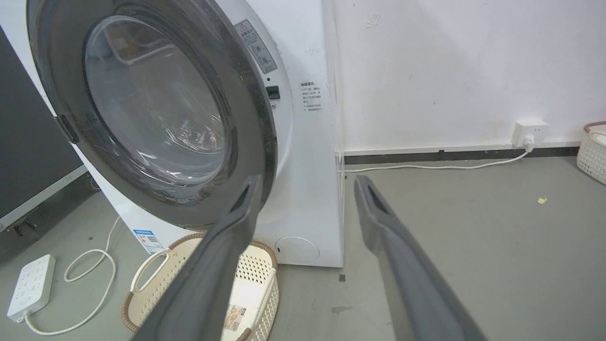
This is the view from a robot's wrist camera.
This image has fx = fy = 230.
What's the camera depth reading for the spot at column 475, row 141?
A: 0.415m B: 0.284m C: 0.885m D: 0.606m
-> C
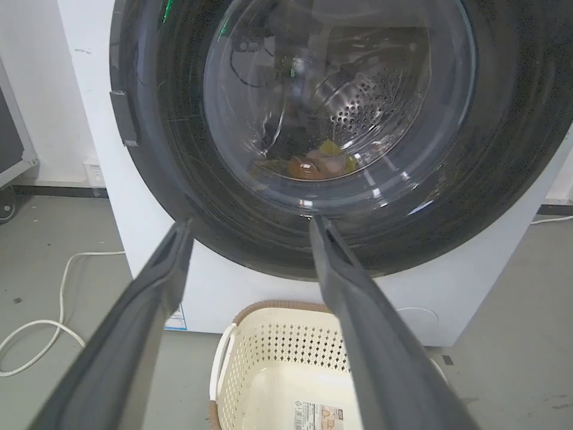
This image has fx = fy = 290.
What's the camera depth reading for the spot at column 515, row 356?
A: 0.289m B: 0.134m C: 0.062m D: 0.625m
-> D
